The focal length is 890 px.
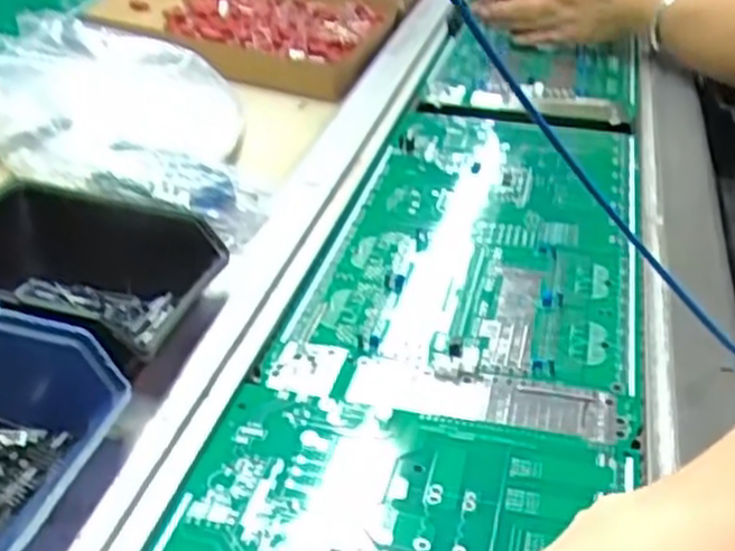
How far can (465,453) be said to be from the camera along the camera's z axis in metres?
0.394

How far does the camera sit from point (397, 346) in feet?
1.534

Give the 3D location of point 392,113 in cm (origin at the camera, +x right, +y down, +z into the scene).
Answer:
(2.2, -14.4, 78.6)

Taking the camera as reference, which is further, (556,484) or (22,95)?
(22,95)

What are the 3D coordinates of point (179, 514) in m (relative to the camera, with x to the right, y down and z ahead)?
(-0.076, 0.097, 0.363)

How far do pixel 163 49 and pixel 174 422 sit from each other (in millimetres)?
355

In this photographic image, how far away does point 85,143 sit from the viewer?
0.616m

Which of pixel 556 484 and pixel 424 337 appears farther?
pixel 424 337

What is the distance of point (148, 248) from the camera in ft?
1.615

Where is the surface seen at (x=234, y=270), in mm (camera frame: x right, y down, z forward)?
(-74, -3, 497)

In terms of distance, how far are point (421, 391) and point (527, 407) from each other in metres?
0.053

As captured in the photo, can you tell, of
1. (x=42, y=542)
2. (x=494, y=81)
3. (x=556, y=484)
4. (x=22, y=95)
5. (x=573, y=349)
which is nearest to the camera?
(x=42, y=542)

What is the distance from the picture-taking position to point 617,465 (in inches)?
15.20

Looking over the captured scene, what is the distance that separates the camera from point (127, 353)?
0.383 m

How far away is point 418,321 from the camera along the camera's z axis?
48.0 centimetres

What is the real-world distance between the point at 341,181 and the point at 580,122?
264 mm

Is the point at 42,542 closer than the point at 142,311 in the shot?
Yes

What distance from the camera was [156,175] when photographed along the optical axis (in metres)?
0.519

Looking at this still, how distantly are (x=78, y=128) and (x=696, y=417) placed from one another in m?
0.452

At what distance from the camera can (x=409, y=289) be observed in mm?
512

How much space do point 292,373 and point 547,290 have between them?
0.158 meters

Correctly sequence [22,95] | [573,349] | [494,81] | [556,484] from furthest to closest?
[494,81] → [22,95] → [573,349] → [556,484]

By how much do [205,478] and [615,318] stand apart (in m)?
0.238
